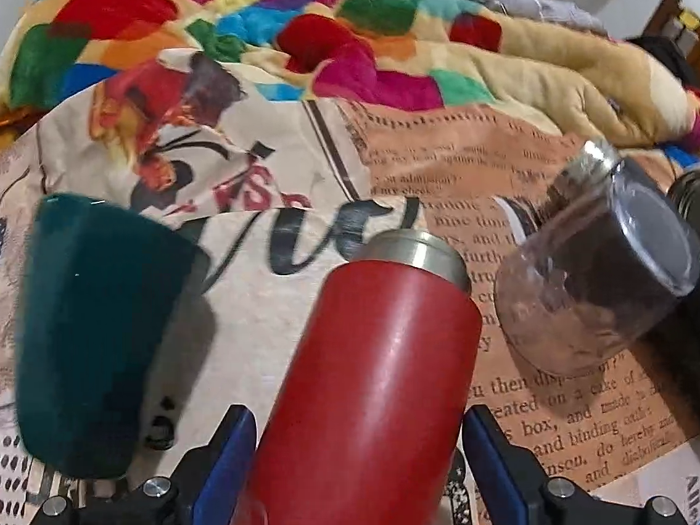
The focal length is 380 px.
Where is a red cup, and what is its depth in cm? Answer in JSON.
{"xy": [359, 430], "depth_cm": 9.7}
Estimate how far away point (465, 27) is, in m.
0.459
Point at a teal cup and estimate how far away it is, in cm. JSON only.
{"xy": [94, 338], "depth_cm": 9.1}
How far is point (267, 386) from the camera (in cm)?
15.1
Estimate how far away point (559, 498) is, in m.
0.069
